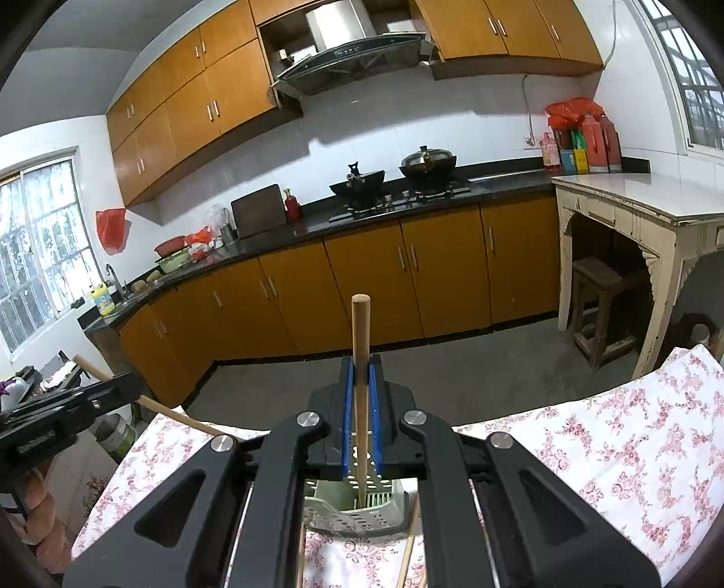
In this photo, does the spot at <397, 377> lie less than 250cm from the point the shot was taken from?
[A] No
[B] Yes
B
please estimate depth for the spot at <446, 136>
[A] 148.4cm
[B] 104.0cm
A
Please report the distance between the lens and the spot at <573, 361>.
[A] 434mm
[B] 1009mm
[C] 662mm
B
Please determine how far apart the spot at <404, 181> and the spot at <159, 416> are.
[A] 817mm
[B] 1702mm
B
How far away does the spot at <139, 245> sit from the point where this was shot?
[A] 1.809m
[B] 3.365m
A
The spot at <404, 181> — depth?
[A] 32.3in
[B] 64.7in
B
